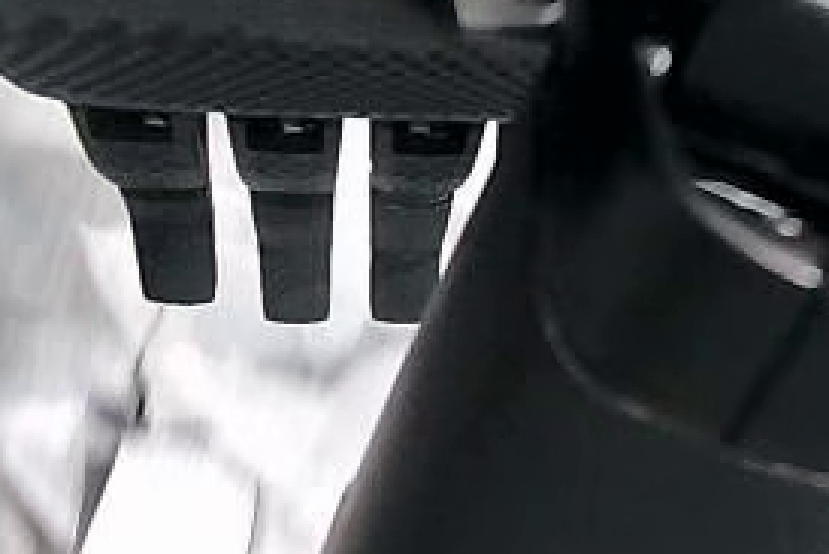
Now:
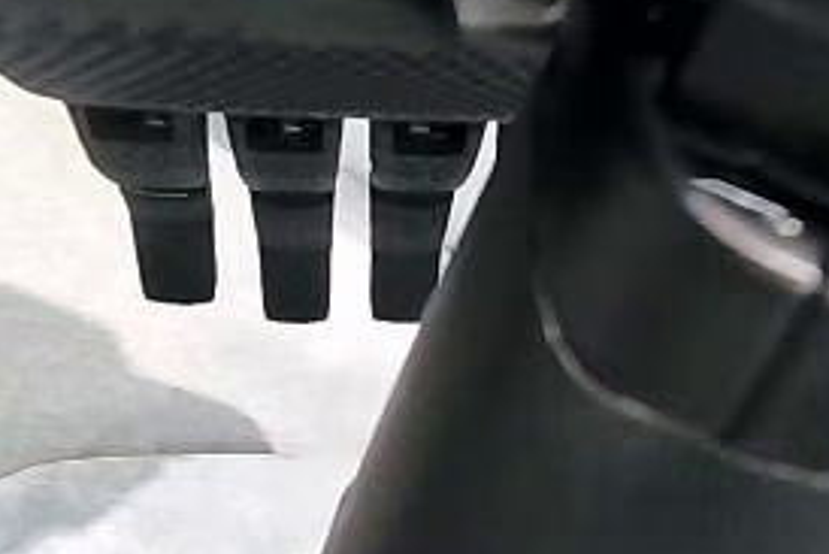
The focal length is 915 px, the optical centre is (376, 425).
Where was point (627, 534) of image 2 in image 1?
on the gripper
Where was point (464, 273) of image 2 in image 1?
on the gripper
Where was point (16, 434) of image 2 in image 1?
out of view
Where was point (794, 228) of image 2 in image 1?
on the gripper
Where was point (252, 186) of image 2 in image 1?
on the gripper
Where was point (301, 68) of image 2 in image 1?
on the gripper
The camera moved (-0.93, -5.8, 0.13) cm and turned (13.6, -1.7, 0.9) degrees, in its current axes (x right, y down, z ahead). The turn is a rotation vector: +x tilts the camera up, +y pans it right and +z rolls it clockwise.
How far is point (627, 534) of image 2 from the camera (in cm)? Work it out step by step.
In image 1: it moves with the camera, so can't triangulate
Depth by eye ~ 6.5 cm
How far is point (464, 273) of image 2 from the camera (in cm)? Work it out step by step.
In image 1: it moves with the camera, so can't triangulate
Depth by eye ~ 6.6 cm
